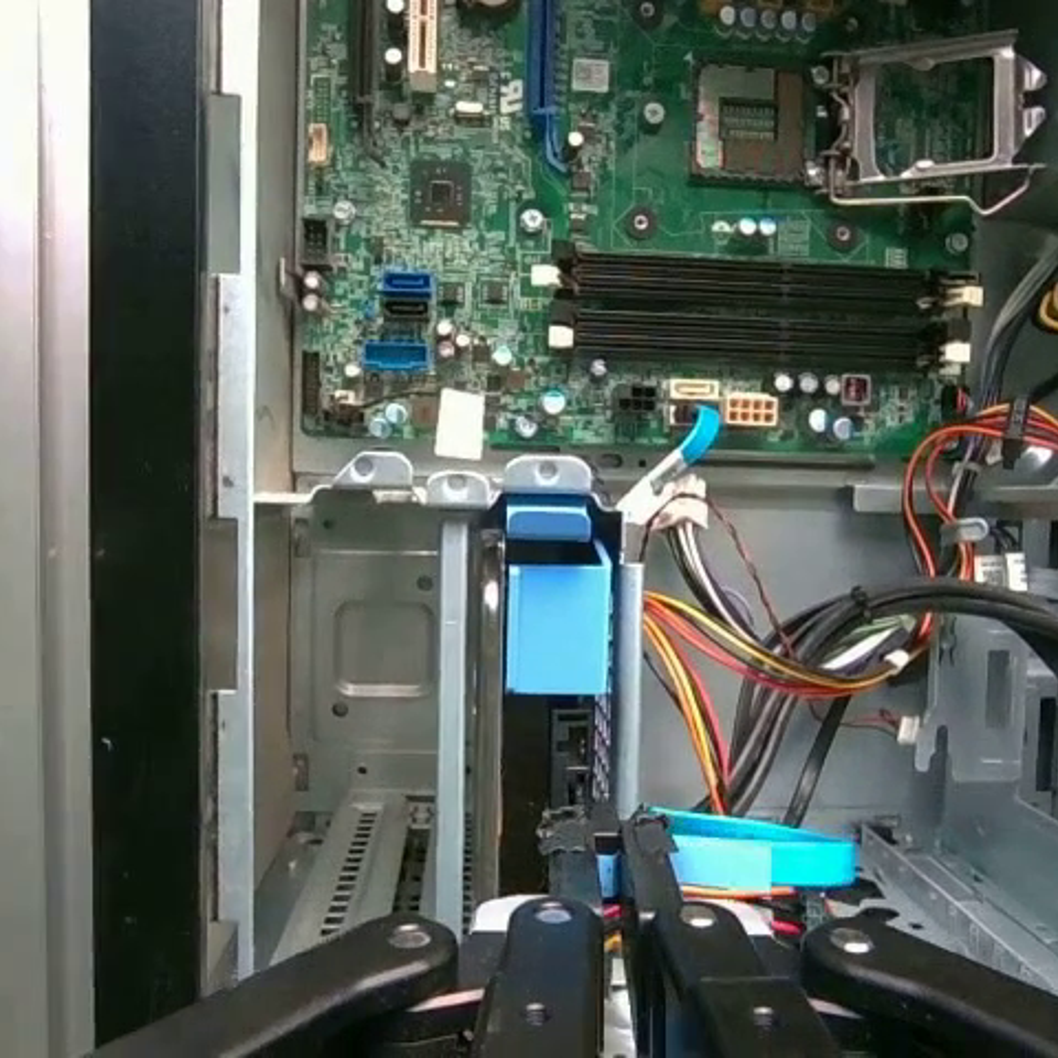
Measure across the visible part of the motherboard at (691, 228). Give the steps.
Physical span ≈ 24.1 cm
Edges: (303, 228), (970, 228)
Span in the image = 970 - 303 = 667 px
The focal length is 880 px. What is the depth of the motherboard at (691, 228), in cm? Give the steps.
Distance = focal length × physical span / span in the image = 880 × 24.1 / 667 = 31.8 cm
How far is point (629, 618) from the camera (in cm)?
18.6
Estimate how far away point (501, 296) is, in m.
0.306
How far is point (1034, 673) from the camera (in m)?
0.338
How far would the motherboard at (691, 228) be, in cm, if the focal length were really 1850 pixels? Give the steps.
Distance = focal length × physical span / span in the image = 1850 × 24.1 / 667 = 66.8 cm
